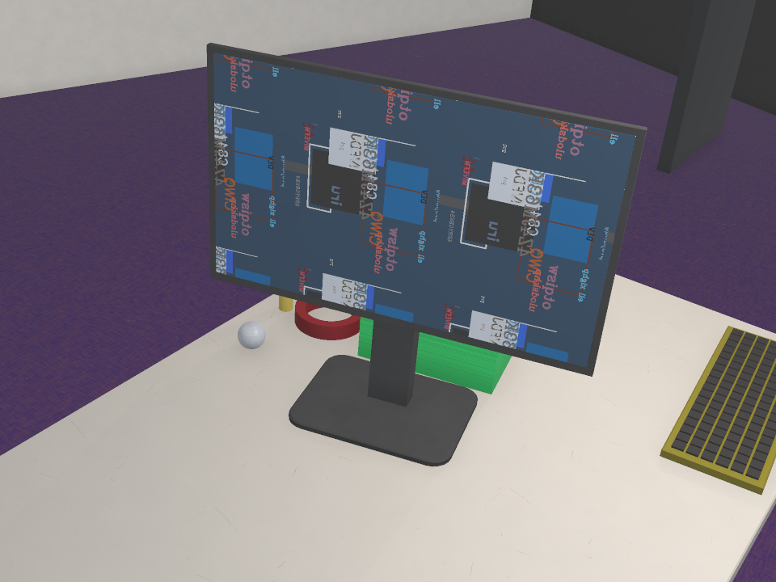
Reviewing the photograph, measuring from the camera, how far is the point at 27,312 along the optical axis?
2.923 metres

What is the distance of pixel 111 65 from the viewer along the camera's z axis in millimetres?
4519

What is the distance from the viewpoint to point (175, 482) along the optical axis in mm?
1204

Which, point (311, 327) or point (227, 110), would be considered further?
point (311, 327)

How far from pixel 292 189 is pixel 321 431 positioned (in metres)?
0.308

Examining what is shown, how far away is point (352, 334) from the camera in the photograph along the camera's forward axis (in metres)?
1.496

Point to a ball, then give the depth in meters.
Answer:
[251, 335], 1.425 meters

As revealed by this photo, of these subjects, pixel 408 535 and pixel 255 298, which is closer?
pixel 408 535

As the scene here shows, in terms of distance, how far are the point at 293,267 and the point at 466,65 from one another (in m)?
4.006

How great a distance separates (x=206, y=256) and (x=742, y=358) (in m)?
2.104

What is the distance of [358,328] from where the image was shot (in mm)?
1502

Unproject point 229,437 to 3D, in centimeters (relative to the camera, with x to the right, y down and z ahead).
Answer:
(-19.9, 18.4, 128.1)

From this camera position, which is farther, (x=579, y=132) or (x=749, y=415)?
(x=749, y=415)

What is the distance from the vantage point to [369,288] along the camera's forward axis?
126.4cm

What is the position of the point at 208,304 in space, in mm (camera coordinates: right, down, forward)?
(-532, 40, 3033)

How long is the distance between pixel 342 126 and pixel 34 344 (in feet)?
6.201

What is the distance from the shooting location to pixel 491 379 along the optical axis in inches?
54.65

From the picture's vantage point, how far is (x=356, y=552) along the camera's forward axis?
1130 millimetres
